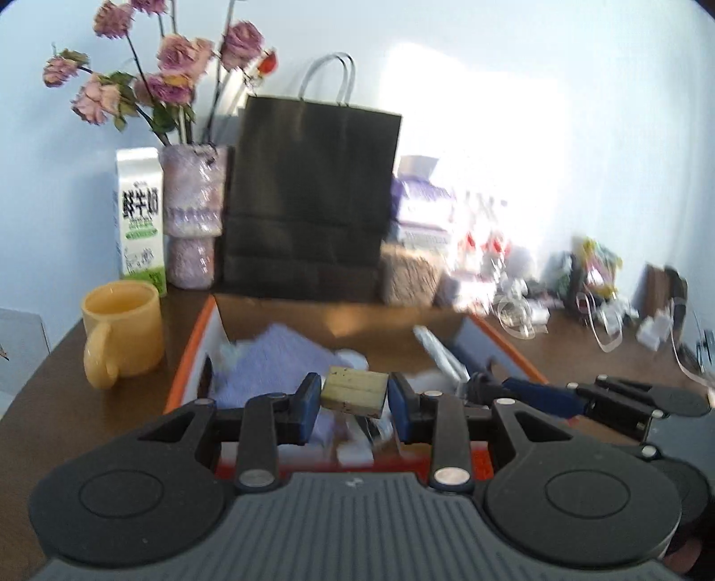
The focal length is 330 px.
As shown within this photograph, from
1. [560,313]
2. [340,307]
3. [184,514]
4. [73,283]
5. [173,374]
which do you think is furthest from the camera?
[560,313]

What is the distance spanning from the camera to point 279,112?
447 millimetres

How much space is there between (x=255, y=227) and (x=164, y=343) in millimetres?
230

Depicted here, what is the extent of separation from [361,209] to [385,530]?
1.648 ft

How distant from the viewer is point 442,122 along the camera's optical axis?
57.9 centimetres

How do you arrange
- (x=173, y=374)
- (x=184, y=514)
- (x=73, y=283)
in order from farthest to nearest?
1. (x=73, y=283)
2. (x=173, y=374)
3. (x=184, y=514)

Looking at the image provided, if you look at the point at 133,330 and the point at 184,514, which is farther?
the point at 133,330

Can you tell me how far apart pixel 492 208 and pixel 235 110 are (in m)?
0.55

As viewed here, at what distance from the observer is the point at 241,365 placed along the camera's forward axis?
264 millimetres

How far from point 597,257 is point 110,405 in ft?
3.51

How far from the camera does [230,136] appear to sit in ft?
1.62

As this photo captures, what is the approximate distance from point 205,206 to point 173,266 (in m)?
0.12

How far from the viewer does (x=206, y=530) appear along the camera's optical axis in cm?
4.2

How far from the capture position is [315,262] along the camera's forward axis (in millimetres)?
538

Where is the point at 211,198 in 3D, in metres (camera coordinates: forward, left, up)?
(0.467, 0.224, 0.155)

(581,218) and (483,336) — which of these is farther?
(581,218)

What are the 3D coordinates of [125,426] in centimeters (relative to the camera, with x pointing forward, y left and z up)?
(23.5, 20.9, -11.6)

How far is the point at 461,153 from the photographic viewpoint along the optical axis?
611 millimetres

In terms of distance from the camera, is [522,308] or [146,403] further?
[522,308]

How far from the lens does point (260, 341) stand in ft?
0.99

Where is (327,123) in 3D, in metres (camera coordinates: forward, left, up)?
(0.465, 0.044, 0.272)

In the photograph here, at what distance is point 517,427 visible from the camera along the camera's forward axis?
7.4 cm

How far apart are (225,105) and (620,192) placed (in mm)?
1046
